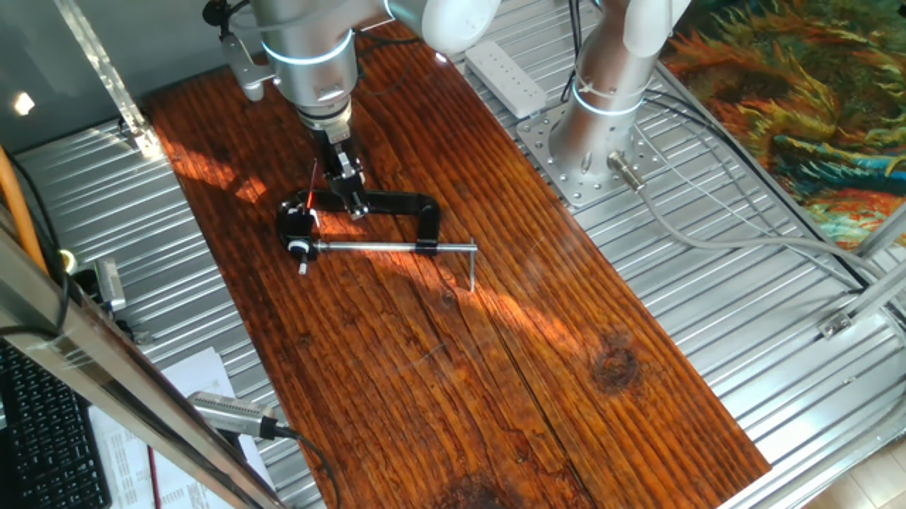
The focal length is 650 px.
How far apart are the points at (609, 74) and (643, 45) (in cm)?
7.3
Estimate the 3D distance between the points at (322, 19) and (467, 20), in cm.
15.0
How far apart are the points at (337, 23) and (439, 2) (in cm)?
12.4
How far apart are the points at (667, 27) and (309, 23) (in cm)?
56.7
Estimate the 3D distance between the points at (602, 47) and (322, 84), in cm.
48.4
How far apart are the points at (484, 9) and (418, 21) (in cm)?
7.0
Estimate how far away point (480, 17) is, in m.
0.672
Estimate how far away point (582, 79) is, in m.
1.089
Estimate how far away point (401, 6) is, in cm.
66.4
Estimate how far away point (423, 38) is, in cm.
67.5
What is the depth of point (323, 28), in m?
0.680
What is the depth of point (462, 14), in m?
0.647
